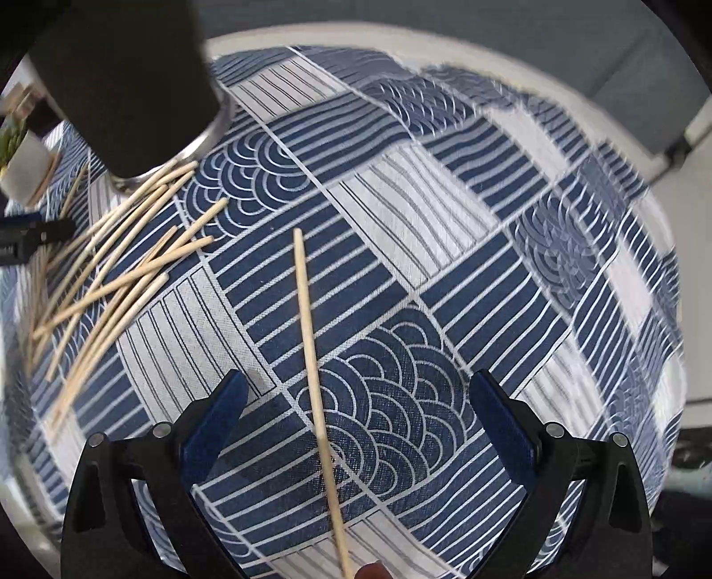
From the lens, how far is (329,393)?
4.05 inches

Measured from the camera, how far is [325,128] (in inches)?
5.45

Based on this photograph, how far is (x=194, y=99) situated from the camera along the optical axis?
10.7 cm

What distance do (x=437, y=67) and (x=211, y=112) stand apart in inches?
7.42

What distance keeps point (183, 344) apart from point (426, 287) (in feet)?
0.361

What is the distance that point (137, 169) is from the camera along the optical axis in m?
0.122

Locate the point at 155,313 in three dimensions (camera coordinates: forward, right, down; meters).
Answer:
(0.105, -0.094, 0.008)

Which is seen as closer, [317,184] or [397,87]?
[317,184]

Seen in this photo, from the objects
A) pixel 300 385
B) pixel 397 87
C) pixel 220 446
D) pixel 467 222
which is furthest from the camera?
pixel 397 87

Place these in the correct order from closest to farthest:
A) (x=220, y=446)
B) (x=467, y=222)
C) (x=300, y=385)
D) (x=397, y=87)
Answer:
(x=220, y=446)
(x=300, y=385)
(x=467, y=222)
(x=397, y=87)

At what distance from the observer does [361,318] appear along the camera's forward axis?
112 mm

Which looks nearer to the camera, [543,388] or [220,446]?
[220,446]

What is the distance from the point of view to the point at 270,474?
92mm

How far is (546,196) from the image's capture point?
138 millimetres

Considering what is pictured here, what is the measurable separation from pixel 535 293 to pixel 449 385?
2.67 inches

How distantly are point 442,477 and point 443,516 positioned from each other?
0.074 ft

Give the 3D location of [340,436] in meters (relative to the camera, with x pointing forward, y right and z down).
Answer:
(0.099, -0.005, 0.055)

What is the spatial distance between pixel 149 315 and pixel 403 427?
12.6cm

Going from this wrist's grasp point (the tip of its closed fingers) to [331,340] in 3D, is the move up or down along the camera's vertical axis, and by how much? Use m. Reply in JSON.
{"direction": "up", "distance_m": 0.019}

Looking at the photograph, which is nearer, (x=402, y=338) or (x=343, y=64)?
(x=402, y=338)

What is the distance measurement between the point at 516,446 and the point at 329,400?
71mm

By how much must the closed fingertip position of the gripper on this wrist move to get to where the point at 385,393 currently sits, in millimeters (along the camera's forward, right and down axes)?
(-25, 11, 2)

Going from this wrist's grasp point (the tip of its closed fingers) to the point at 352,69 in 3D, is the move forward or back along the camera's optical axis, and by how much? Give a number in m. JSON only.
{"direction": "forward", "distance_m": 0.030}

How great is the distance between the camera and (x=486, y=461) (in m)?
0.098

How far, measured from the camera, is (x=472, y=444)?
0.100 meters

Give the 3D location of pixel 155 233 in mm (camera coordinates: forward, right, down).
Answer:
(116, -106, -34)

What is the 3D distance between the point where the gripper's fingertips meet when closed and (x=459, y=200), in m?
0.102
